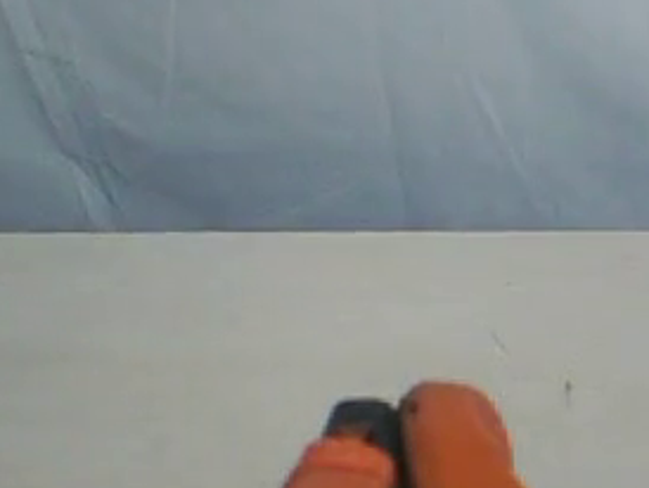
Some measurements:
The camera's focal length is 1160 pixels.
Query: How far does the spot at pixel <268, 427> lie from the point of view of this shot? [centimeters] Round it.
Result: 55 cm
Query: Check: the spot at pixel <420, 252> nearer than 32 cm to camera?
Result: Nope
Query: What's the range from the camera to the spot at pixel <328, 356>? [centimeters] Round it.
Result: 60 cm
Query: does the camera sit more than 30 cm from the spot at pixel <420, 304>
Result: Yep
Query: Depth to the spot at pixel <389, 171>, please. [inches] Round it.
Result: 34 in
